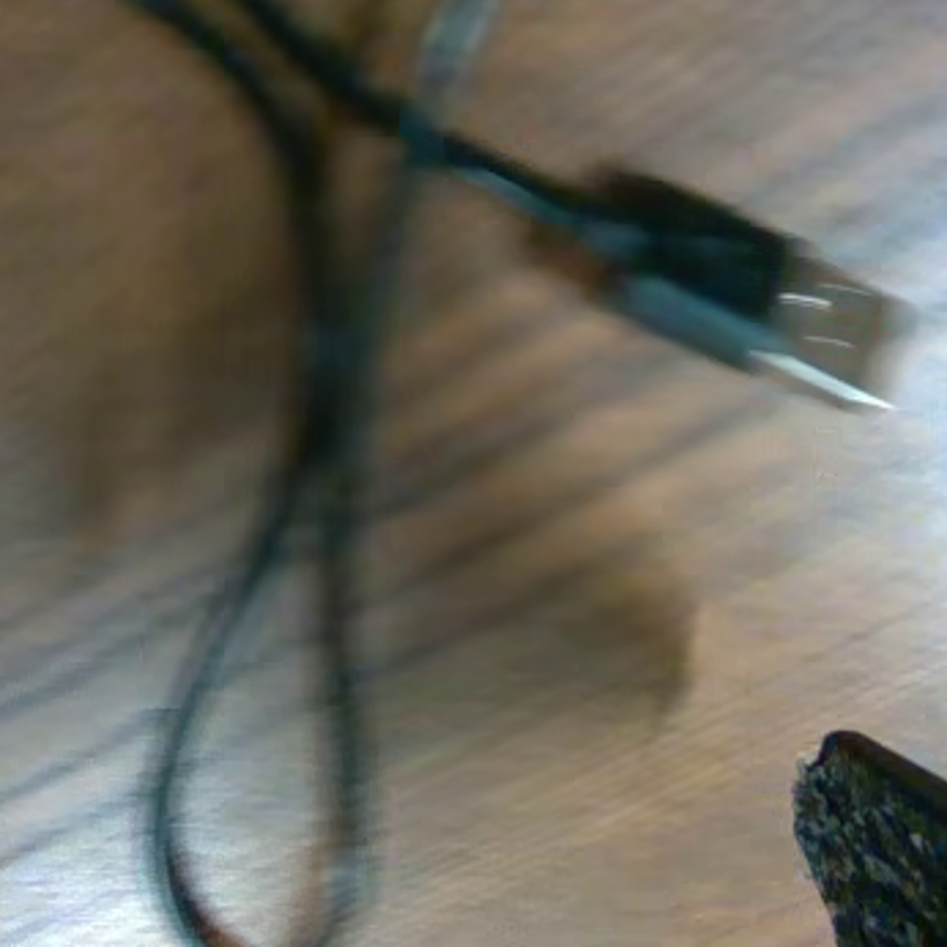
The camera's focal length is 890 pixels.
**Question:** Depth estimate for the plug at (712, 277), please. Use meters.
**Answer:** 0.095 m

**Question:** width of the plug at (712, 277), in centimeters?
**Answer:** 1.5 cm

